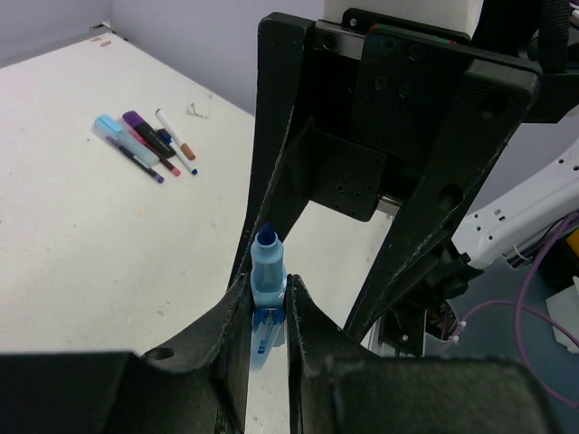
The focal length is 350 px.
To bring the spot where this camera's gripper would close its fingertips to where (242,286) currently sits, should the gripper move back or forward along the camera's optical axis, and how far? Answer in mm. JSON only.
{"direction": "back", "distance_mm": 25}

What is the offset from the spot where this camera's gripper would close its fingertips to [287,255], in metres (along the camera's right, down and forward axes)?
(-0.004, 0.031, 0.398)

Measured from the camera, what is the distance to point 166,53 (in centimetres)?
77.6

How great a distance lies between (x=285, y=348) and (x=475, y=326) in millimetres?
366

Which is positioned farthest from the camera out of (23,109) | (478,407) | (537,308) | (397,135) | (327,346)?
(537,308)

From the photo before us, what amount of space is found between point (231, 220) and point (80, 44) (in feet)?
1.530

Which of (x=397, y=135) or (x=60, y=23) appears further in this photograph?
(x=60, y=23)

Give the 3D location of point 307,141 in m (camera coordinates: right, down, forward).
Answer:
(0.005, -0.036, 0.161)

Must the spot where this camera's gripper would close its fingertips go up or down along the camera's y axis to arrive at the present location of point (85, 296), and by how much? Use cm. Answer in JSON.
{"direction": "down", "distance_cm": 6.1}

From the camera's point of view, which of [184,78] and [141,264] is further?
[184,78]

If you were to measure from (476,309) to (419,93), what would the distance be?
2.026 ft

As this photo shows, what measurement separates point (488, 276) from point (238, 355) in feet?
2.465

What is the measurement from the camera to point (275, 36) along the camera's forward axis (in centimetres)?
13.0

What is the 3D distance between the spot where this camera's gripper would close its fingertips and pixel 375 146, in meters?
0.070

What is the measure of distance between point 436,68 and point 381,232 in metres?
0.570

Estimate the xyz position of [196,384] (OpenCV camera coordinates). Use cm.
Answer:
(-1.4, 2.3, 4.8)

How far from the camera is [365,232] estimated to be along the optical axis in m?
0.654

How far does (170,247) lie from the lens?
0.473 metres

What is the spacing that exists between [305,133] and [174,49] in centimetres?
74.4

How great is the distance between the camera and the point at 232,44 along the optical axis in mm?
715

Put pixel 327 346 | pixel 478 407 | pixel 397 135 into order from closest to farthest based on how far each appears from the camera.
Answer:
pixel 478 407, pixel 327 346, pixel 397 135

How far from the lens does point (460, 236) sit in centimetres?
45.8

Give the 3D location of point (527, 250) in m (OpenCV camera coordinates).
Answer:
(0.293, 0.039, 0.440)

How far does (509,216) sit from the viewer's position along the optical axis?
16.63 inches

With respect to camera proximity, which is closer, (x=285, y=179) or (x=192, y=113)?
(x=285, y=179)

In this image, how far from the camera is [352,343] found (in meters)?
0.079

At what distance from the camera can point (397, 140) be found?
5.61 inches
